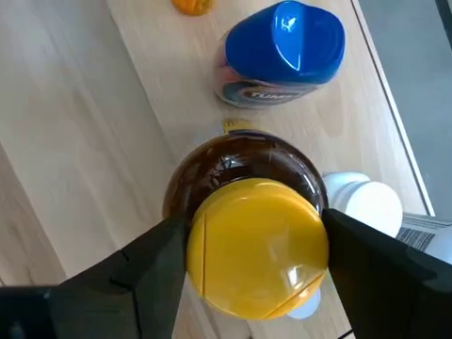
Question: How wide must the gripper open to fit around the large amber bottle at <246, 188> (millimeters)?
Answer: About 66 mm.

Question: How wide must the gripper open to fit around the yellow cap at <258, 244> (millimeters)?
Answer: About 43 mm.

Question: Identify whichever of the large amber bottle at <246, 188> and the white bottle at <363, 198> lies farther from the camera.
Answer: The white bottle.

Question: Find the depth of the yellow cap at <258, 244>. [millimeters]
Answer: About 93 mm.

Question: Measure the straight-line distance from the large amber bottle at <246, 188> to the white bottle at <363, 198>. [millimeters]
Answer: About 103 mm.

